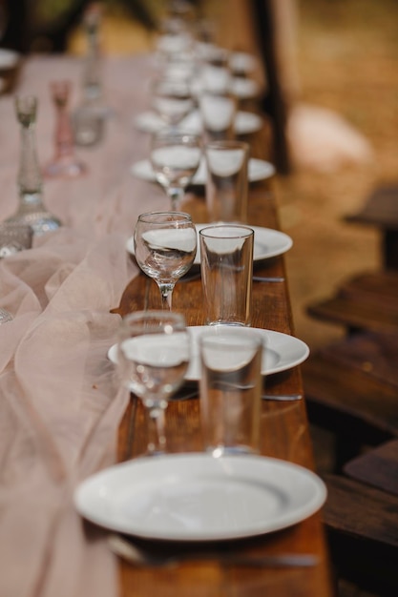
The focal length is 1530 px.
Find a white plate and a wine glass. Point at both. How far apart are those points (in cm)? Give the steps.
White plate: pixel (199, 497), depth ≈ 155.4 cm
Wine glass: pixel (154, 364), depth ≈ 165.2 cm
Gap across the image ≈ 13.9 cm
Depth gap = 165.2 - 155.4 = 9.8 cm
Distance = √(gap across the image² + depth gap²) = √(13.9² + 9.8²) = 17.0 cm
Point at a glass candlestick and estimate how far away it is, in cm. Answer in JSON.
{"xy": [31, 173], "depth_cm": 268.7}
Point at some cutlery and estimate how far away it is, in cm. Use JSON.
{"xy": [219, 557], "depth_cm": 147.7}
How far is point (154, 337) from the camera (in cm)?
166.6
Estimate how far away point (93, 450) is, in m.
1.68
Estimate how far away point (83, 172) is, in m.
3.17
